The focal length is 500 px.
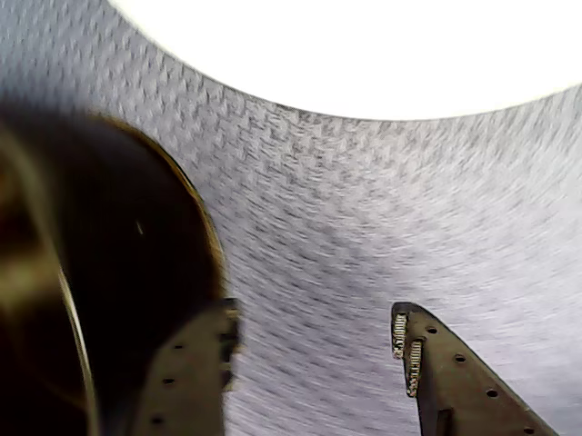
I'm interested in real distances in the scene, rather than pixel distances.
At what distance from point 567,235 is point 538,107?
0.048 metres

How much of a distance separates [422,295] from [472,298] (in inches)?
0.77

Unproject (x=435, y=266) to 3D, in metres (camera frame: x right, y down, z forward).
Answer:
(0.040, 0.019, 0.184)

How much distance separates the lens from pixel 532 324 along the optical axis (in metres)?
0.174

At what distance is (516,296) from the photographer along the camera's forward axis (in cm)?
17.5

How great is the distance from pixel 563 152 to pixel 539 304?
0.058 m

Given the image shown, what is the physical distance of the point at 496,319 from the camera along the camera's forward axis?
0.179 meters

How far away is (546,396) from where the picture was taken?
0.175 m

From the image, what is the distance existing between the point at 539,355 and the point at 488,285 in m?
0.038

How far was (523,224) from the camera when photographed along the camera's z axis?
171 millimetres

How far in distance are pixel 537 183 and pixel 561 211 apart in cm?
1.4

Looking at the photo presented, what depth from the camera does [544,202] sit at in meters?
0.167

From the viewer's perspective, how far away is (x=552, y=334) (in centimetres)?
17.2

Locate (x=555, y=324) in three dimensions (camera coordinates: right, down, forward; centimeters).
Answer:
(8.9, 4.3, 17.1)

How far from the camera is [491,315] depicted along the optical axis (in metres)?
0.179

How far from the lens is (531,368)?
0.176 m

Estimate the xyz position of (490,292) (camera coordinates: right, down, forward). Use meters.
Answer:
(0.062, 0.029, 0.178)
